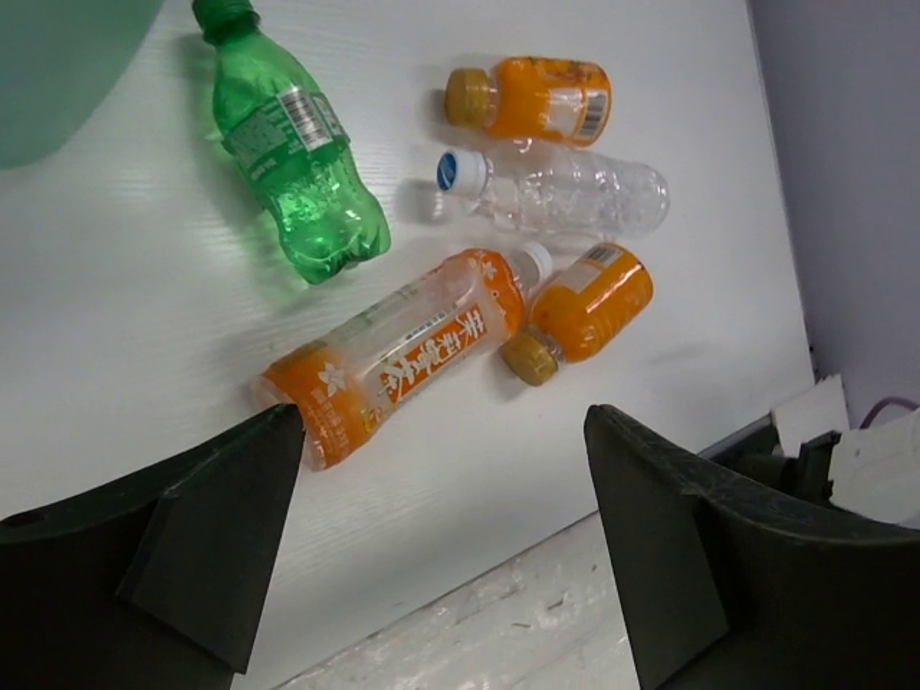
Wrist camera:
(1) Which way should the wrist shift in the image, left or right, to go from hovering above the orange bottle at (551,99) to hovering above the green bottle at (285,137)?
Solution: Left.
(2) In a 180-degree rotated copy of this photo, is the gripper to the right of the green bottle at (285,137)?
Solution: No.
